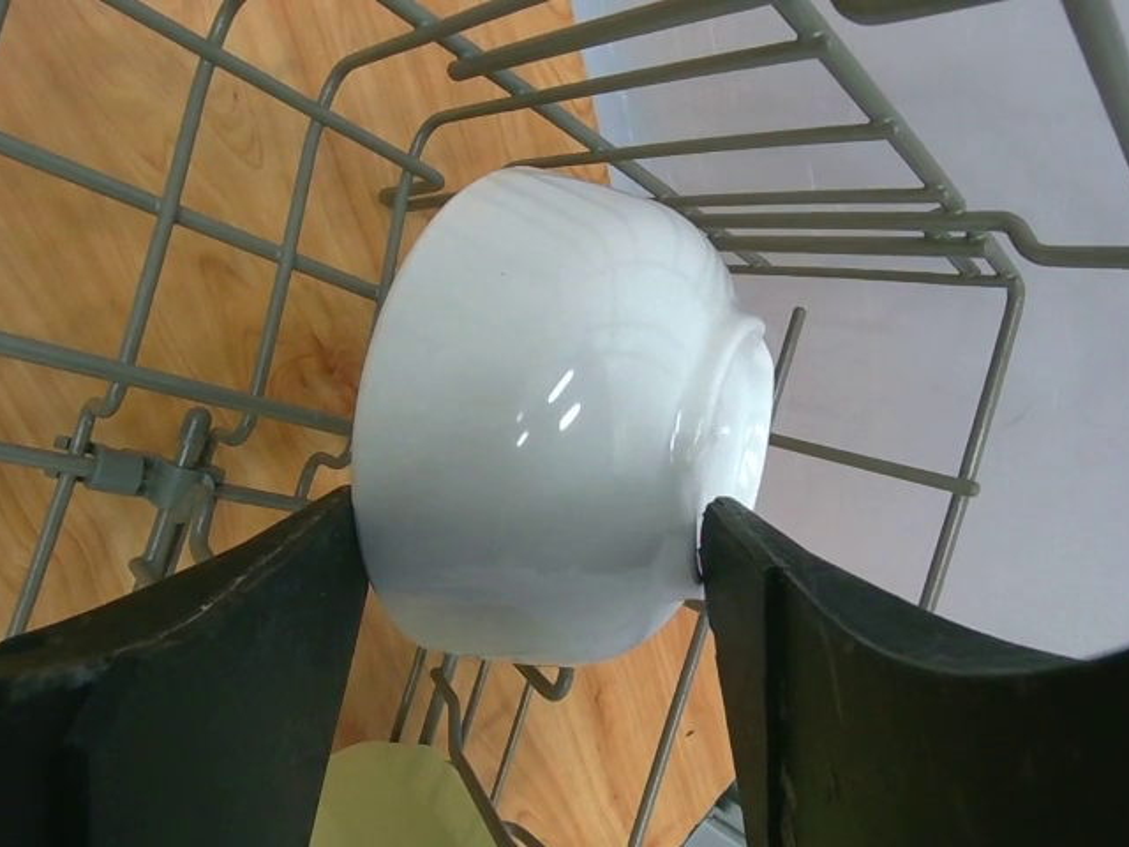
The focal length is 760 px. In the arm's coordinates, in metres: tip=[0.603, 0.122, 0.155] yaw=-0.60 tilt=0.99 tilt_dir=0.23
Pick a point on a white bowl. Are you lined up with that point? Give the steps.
White bowl: at (556, 406)
Going straight down, the gripper lands at: (533, 510)
Error right in the picture: about -0.013 m (measured parallel to the ground, though from here the point appears right of the landing spot)
Error up in the picture: about 0.025 m
Picture right, in the arm's axes = (cos(yaw), sin(yaw)) = (cos(-0.60), sin(-0.60)) = (0.825, -0.565)
Picture up, in the arm's axes = (-sin(yaw), cos(yaw)) = (0.565, 0.825)
Move = error right * picture right + error up * picture up = -0.013 * (0.825, -0.565) + 0.025 * (0.565, 0.825) = (0.003, 0.028) m
New position = tip + move = (0.603, 0.122) + (0.003, 0.028) = (0.606, 0.150) m
Length of the move = sqrt(0.003^2 + 0.028^2) = 0.028 m
Lined up (within 0.02 m)? 0.028 >= 0.02, so no
